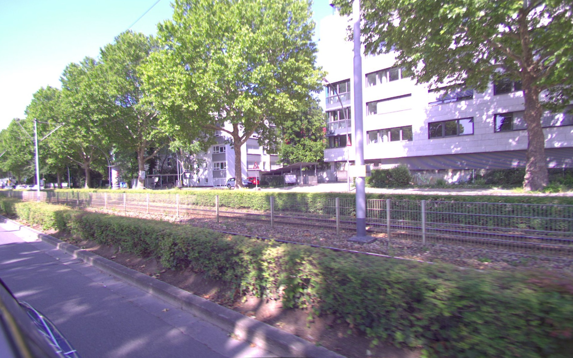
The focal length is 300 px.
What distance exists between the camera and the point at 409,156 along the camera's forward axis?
31.7 m

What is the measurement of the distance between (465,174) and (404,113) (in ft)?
36.7

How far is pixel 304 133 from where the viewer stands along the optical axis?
54966 mm

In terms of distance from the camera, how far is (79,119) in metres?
41.9

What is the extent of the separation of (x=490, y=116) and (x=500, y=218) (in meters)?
24.2

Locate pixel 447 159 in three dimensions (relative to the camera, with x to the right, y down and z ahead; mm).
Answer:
(16592, -1798, 29783)

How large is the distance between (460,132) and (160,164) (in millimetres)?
58369

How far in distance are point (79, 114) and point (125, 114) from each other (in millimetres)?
8058

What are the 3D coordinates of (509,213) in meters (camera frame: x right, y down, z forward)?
(5.78, 0.87, 7.55)

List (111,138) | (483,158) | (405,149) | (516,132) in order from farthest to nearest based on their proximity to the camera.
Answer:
(111,138) > (405,149) > (483,158) > (516,132)

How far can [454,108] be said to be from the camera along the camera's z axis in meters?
28.8

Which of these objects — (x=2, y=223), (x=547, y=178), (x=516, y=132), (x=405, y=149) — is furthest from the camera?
(x=405, y=149)

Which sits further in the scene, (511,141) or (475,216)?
(511,141)

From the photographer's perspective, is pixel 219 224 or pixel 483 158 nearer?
pixel 219 224

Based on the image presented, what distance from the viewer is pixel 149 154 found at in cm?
5850

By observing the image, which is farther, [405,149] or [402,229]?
[405,149]

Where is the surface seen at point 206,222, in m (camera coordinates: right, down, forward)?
(-2.65, 1.51, 10.41)

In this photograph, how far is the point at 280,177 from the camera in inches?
1370

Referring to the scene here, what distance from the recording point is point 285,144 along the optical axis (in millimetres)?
58165

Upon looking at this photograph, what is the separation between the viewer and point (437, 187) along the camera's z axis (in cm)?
2238

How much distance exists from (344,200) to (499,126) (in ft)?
96.3

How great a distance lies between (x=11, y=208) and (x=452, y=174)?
89.8ft

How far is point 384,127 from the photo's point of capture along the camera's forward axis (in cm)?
3343
